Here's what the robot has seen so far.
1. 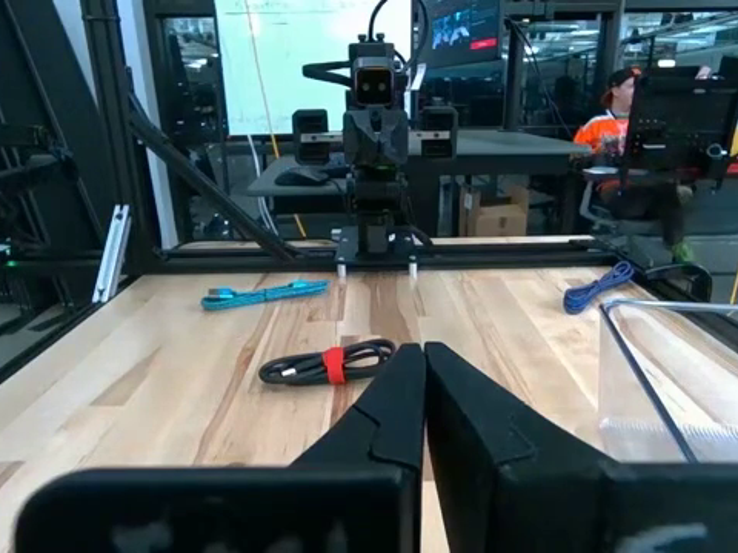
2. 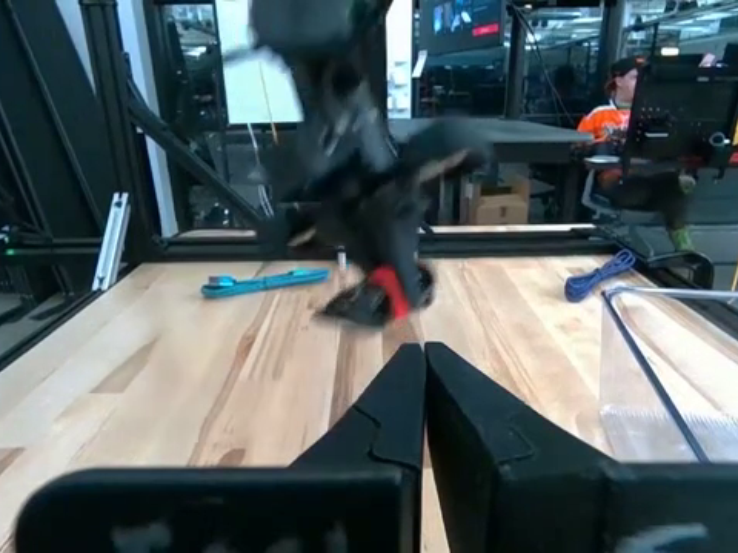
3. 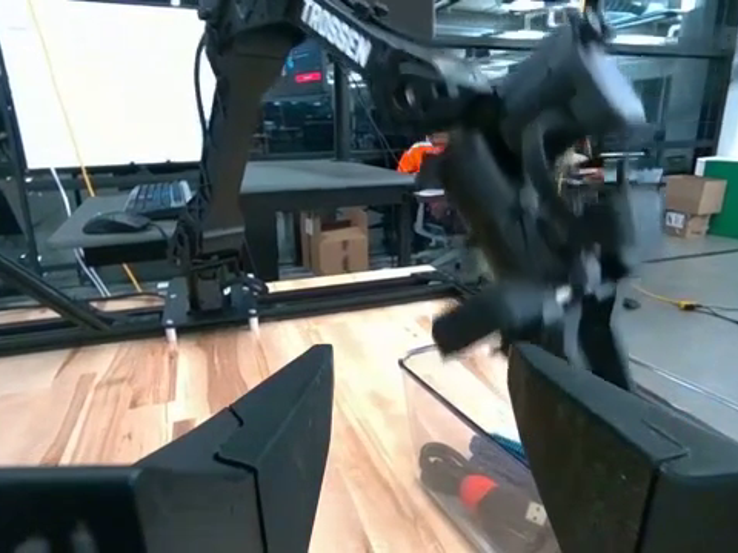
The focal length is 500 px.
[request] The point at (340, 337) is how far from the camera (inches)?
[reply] 26.4
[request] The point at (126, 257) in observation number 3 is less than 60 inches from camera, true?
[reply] yes
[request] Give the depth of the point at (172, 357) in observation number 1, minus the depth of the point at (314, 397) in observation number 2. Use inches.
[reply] 3.5
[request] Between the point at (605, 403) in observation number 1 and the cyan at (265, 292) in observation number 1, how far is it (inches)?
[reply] 17.0
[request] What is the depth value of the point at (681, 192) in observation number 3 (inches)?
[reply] 172.6
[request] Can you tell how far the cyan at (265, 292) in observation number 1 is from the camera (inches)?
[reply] 26.4
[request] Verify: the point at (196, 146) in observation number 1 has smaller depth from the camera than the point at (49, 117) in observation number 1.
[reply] no
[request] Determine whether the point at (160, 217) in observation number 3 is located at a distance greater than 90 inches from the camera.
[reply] no
